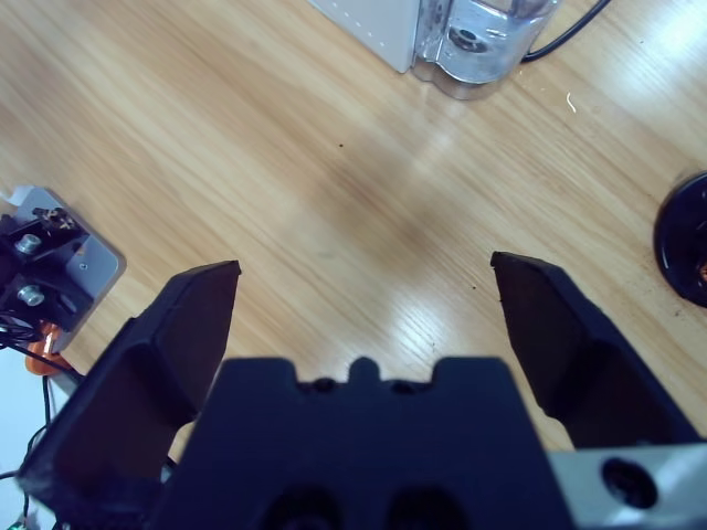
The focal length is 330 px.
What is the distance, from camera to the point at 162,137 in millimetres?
281

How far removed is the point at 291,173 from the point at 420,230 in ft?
0.388

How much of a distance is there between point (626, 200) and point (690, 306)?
0.333 ft

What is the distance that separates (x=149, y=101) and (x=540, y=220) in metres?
0.346

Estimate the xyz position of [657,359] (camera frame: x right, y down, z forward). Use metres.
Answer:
(0.240, 0.064, 0.263)

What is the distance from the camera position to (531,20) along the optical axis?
0.183 meters

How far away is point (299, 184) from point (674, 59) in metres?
0.325

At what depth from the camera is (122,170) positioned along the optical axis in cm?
28.4

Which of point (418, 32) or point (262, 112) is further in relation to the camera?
point (262, 112)

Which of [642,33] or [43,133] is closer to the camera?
[642,33]

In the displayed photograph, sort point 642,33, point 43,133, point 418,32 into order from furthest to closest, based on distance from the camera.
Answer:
point 43,133, point 642,33, point 418,32

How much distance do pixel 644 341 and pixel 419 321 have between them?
0.183 meters

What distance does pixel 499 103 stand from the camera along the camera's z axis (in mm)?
265

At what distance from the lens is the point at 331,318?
0.908 ft

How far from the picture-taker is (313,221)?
0.905ft

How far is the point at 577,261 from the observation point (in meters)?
0.264

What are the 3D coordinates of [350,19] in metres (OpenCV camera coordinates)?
(-0.009, -0.201, 0.250)

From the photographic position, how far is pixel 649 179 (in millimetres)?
260

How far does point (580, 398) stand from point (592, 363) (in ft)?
0.035

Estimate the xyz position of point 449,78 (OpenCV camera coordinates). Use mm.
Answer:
(66, -154, 249)

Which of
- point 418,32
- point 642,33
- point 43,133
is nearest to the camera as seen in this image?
point 418,32

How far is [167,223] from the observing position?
28.3 cm

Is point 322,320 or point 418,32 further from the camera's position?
point 322,320
